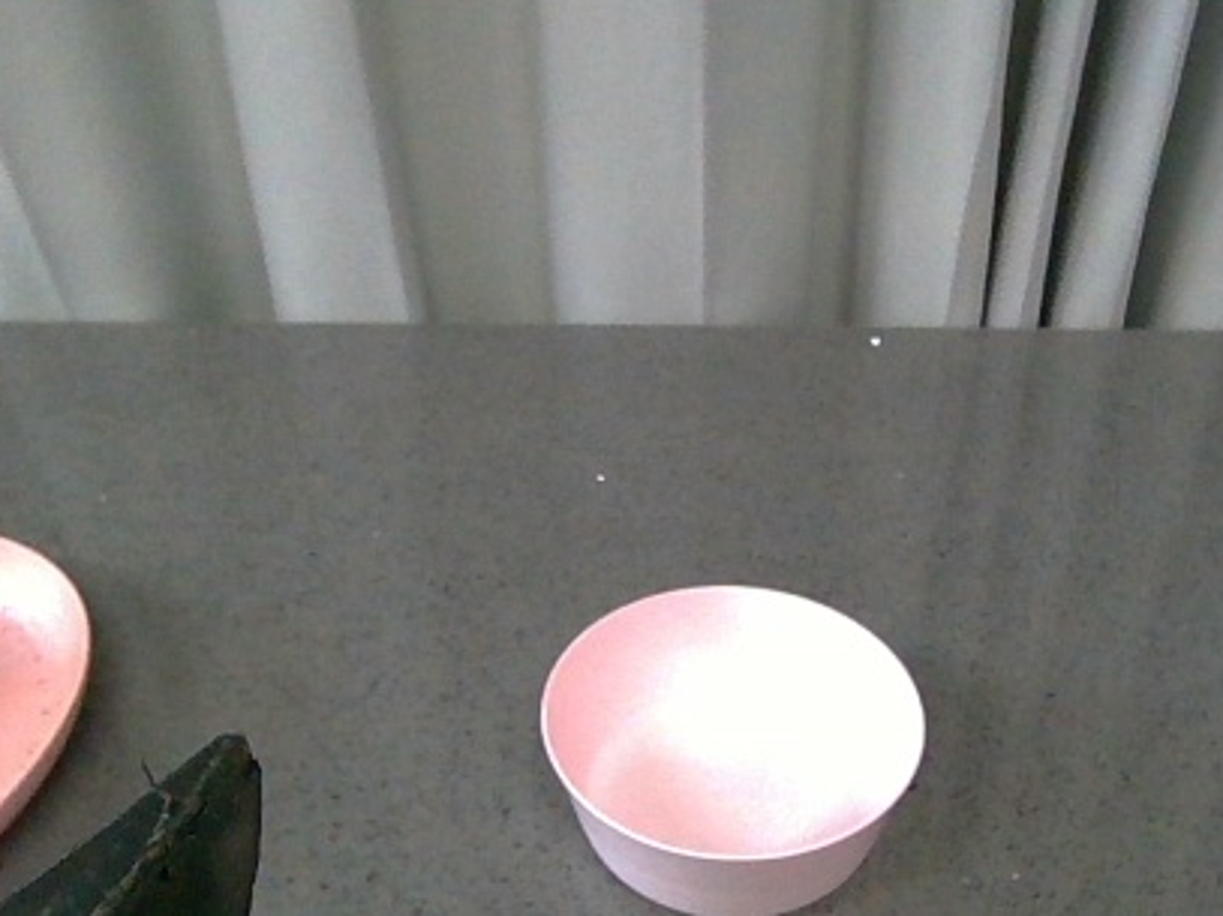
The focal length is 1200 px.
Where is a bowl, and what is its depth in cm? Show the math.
Pixel: (731, 728)
Edge pixels: (568, 648), (876, 835)
Span in pixels = √((876 − 568)² + (835 − 648)²) = 360 px
True span ≈ 12.0 cm
Depth = focal length × true span / span in pixels = 1200 × 12.0 / 360 = 40.0 cm
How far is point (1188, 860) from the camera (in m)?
0.383
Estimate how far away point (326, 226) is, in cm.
69.0
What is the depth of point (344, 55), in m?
0.627
